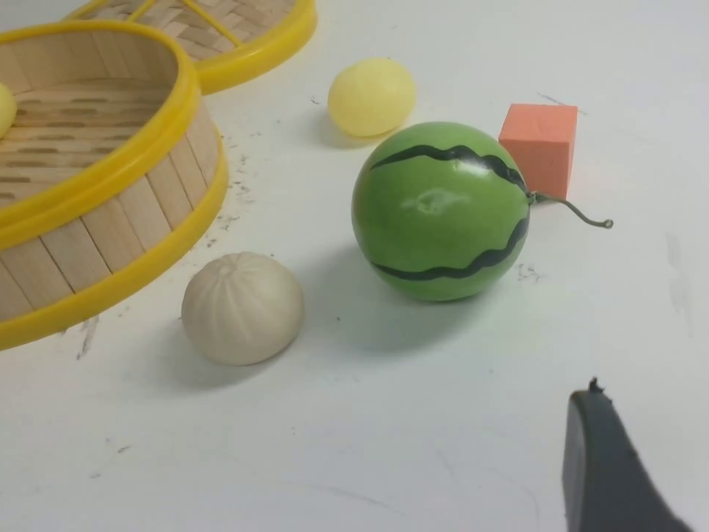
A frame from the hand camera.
The distance between the lens and the surface at (53, 309) is three hundred twenty-four millimetres.
Of the surface at (59, 148) and the surface at (383, 154), nearest the camera position is the surface at (383, 154).
Measured from the camera, the surface at (443, 24) is five hundred six millimetres away.
Straight-line distance, the surface at (111, 218) to the surface at (59, 148): one hundred eleven millimetres.
The Euclidean distance from the surface at (133, 442) to the surface at (216, 106) measures two hundred sixty-six millimetres.
